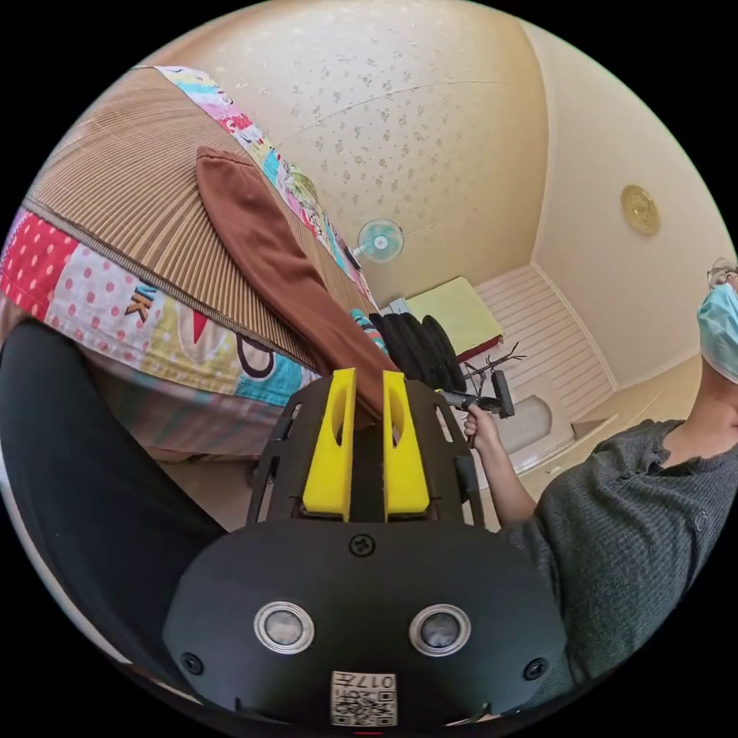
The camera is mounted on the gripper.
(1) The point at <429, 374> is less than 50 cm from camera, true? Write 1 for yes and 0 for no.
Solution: 0
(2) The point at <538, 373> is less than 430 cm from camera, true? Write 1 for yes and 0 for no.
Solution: 1
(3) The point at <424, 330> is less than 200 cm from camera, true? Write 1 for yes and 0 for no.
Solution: 1
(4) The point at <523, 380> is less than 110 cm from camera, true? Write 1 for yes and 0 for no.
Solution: 0
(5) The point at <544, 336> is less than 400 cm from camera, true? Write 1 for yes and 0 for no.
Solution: 1
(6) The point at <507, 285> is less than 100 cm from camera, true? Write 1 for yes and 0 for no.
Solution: 0
